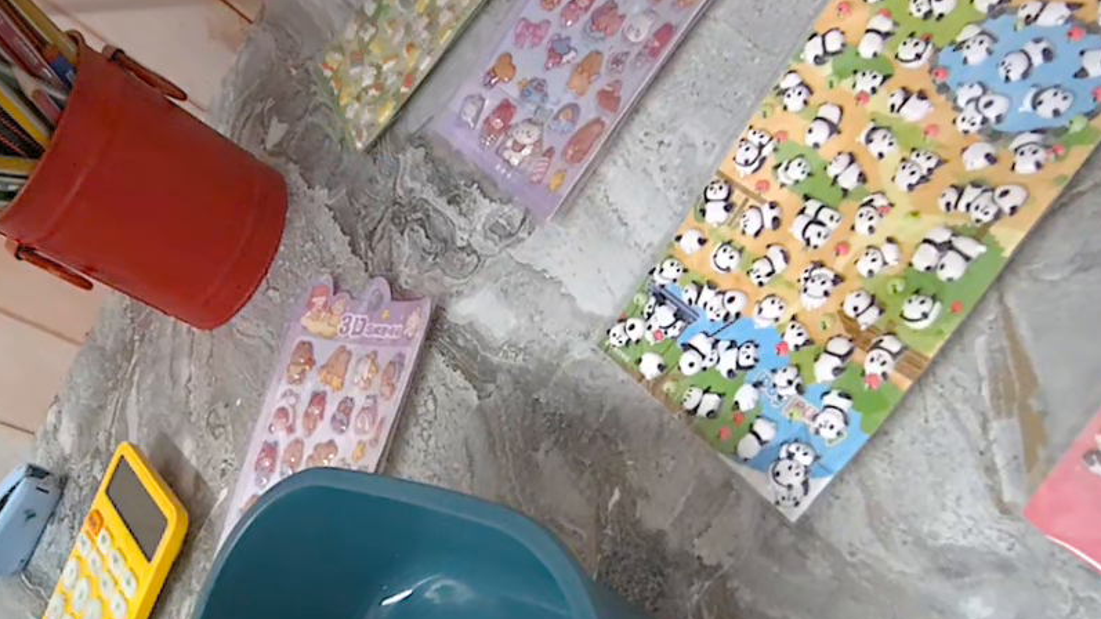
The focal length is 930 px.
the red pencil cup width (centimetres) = 11.3
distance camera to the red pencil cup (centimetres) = 43.2
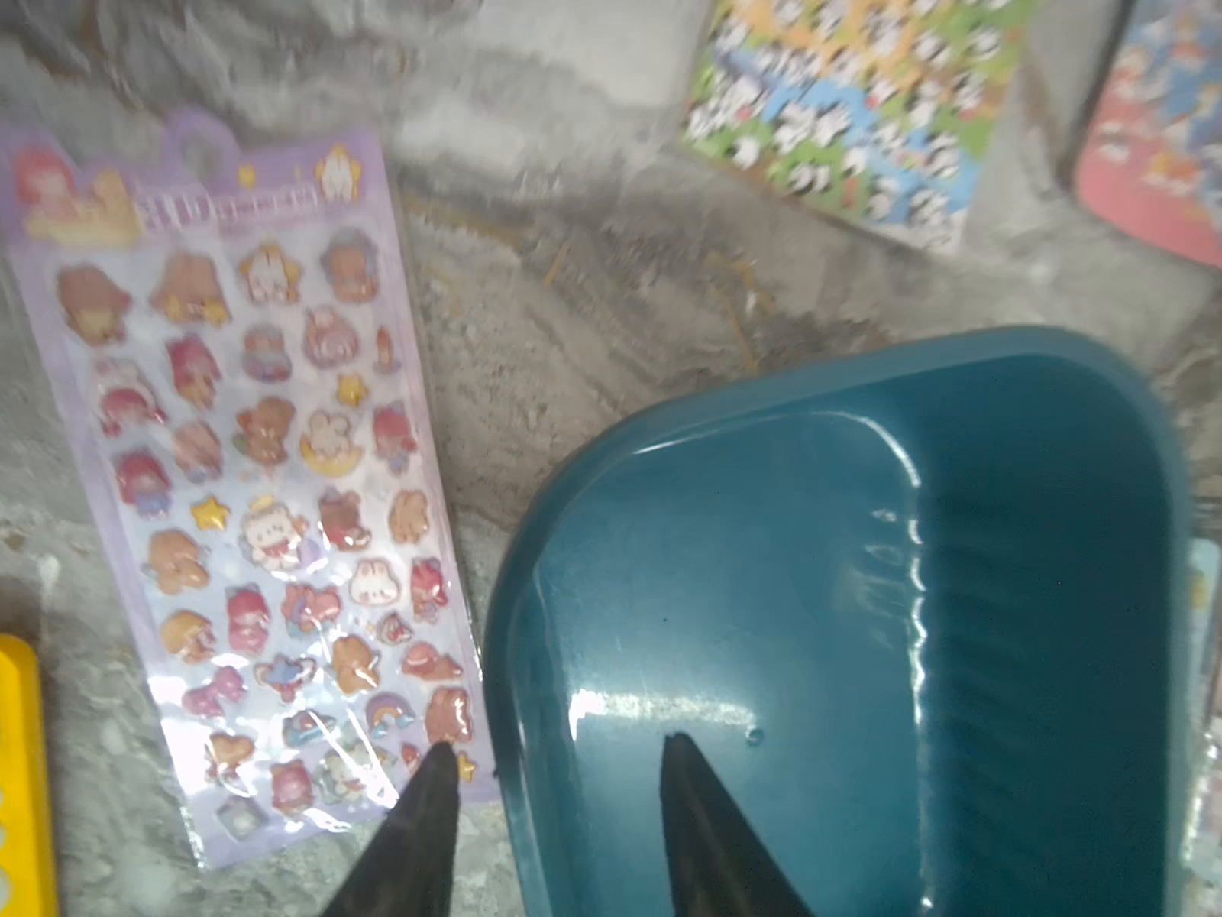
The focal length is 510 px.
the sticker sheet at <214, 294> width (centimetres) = 9.5
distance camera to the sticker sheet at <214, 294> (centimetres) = 14.0
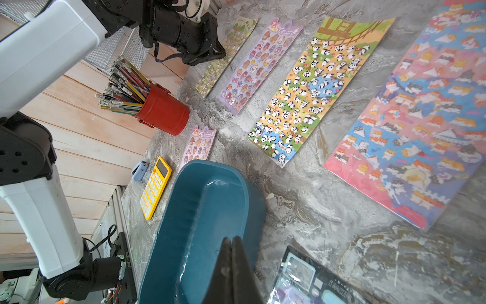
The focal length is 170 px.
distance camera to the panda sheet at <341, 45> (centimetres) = 25.0
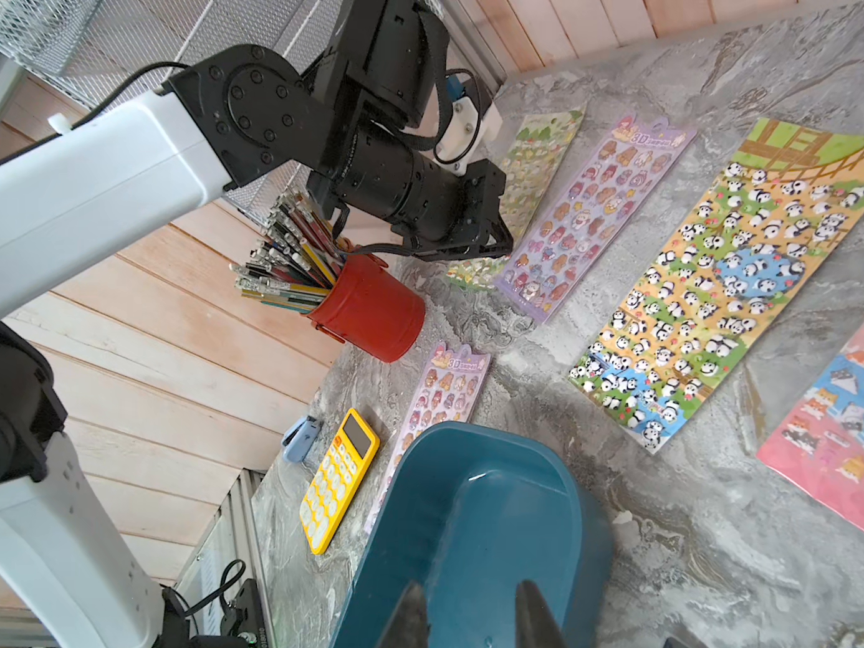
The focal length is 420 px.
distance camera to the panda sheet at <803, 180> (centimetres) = 27.1
